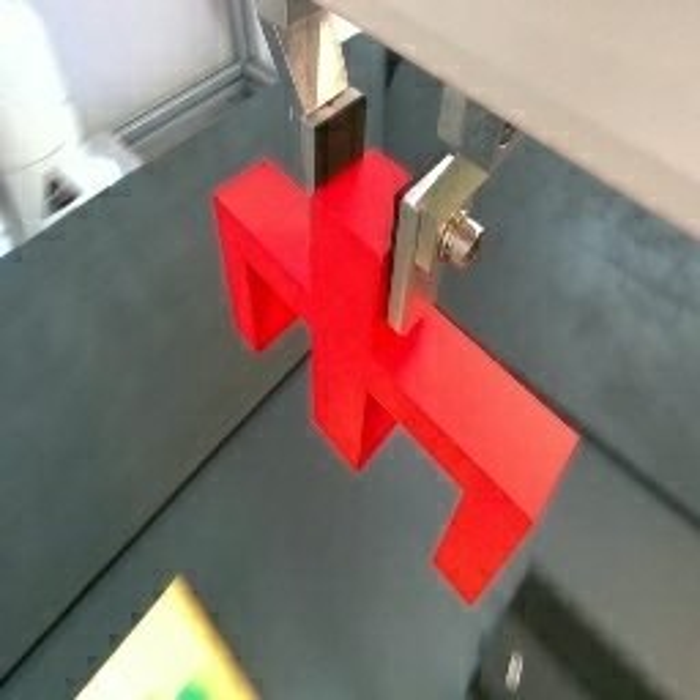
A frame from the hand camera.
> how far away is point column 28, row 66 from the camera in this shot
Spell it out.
forty-one centimetres
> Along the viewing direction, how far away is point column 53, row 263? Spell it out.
thirty-five centimetres
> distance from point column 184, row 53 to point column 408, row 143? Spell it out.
fifty-four centimetres
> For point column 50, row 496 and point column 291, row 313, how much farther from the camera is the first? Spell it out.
eleven centimetres
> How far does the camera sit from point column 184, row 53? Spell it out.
eighty-two centimetres
